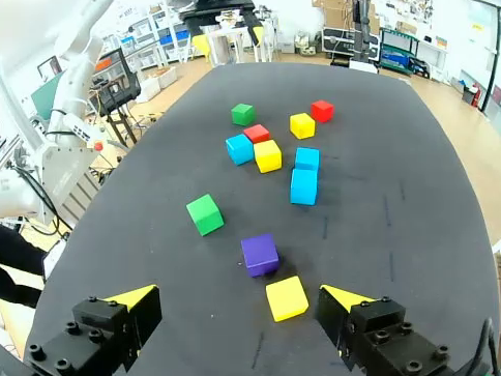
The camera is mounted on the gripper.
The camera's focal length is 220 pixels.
The purple cube seen at column 261, row 253 has a width of 3 centimeters.
The camera sees the purple cube seen at column 261, row 253 at a depth of 20 centimeters.
The straight-line distance between the lone yellow cube seen at column 287, row 298 and the purple cube seen at column 261, row 253 is 5 centimeters.
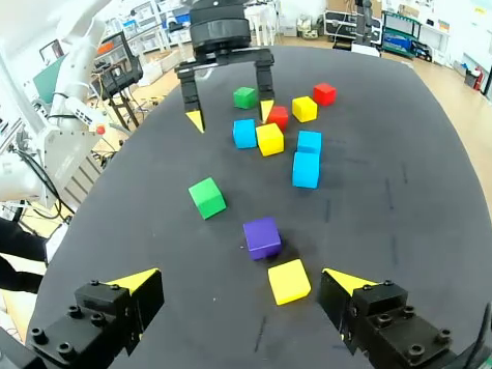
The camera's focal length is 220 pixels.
The green cube seen at column 208, row 198 has a width of 3 centimeters.
The camera sees the green cube seen at column 208, row 198 at a depth of 23 centimeters.
The straight-line distance between the green cube seen at column 208, row 198 and the yellow cube seen at column 289, row 281 is 12 centimeters.
